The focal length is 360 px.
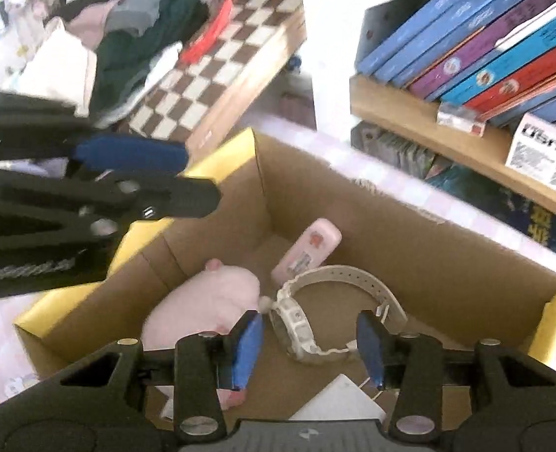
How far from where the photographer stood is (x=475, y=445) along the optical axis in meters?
0.044

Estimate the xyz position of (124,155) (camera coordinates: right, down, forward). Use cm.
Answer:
(-6.9, -3.1, 15.2)

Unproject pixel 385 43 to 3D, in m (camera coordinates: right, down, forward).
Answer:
(0.124, -0.218, 0.385)

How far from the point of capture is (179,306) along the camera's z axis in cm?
22.8

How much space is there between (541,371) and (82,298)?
0.233 meters

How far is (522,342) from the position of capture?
0.181 m

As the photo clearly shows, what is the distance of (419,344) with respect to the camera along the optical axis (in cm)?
8.8

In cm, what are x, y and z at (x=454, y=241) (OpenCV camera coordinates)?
(9.6, 0.8, 18.5)

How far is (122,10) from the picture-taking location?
44.1 centimetres

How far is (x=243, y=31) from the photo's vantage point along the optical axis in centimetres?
40.6

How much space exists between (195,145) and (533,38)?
0.363 metres

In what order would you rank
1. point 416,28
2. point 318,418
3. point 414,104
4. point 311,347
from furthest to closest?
point 414,104 → point 416,28 → point 311,347 → point 318,418

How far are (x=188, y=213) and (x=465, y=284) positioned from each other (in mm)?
160

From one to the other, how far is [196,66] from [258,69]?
8.6cm

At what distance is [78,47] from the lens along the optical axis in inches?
16.19

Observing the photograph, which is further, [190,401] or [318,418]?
[318,418]

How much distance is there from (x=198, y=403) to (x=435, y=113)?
39.6 centimetres

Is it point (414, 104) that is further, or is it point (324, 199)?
point (414, 104)

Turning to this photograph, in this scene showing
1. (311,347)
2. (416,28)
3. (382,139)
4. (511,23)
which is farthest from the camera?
(382,139)

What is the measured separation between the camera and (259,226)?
32.2 centimetres

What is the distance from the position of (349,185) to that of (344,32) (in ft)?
0.682

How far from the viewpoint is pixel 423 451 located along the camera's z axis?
0.046 meters

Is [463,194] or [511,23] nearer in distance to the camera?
[511,23]
